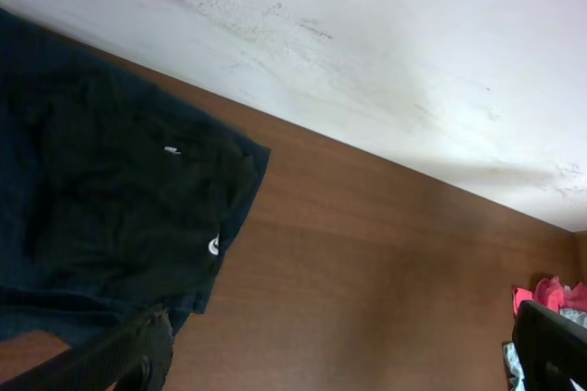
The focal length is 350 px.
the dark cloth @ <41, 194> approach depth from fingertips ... 17.9 cm
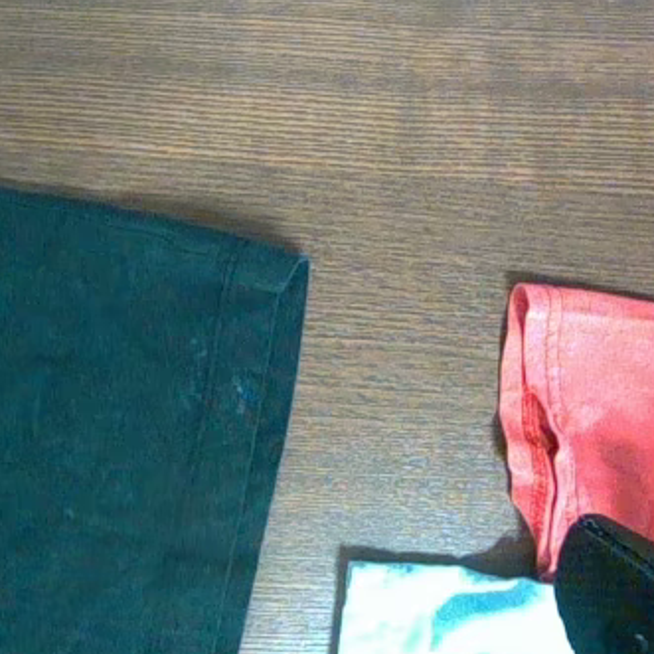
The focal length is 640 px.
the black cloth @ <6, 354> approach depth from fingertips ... 14.6 cm
